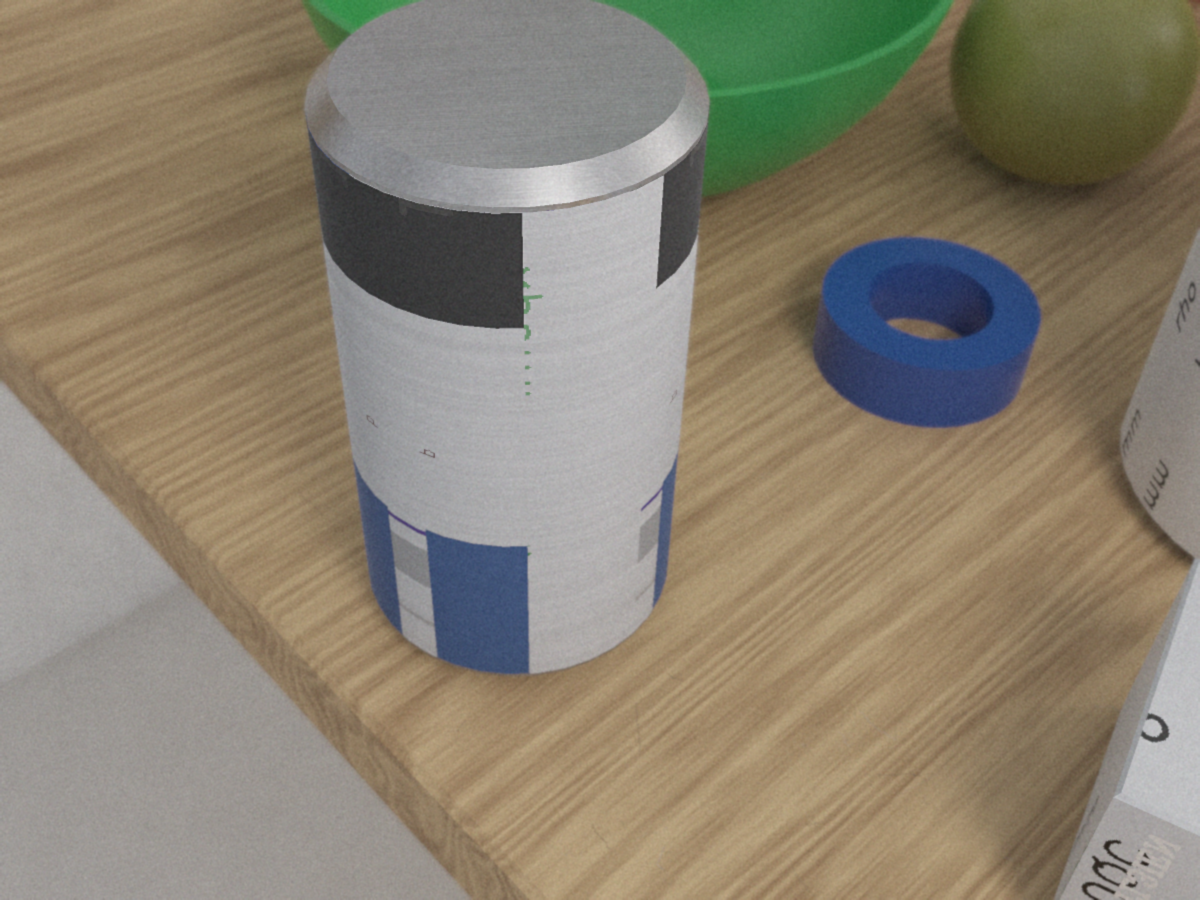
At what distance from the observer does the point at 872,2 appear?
17.10 inches

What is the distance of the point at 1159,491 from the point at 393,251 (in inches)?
7.51

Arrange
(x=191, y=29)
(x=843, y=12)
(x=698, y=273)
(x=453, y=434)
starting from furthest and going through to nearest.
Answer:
(x=191, y=29) > (x=843, y=12) > (x=698, y=273) > (x=453, y=434)

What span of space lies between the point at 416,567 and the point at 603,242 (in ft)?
0.280

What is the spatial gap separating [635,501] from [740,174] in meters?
0.142

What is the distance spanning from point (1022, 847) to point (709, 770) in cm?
6.1

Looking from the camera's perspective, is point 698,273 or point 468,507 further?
point 698,273

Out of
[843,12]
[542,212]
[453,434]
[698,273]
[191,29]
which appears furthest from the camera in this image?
[191,29]

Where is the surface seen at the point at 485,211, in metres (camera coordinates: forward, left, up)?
(0.202, 0.017, 0.035)

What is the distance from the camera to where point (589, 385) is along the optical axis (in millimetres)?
230

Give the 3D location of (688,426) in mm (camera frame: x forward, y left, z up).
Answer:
(342, -22, 6)

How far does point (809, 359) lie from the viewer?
1.188ft

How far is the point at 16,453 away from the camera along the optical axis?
1.196 metres

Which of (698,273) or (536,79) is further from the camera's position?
(698,273)

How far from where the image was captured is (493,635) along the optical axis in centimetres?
27.2

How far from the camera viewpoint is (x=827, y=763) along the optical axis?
273 mm

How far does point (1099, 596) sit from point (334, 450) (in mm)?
180

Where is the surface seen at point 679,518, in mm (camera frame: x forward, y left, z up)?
(320, -18, -16)

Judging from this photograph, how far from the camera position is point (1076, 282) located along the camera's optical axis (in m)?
0.390

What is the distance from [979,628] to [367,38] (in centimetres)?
17.6

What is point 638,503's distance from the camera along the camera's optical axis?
10.26 inches

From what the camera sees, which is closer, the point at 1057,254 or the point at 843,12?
the point at 1057,254

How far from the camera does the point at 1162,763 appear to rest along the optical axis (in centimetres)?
21.9
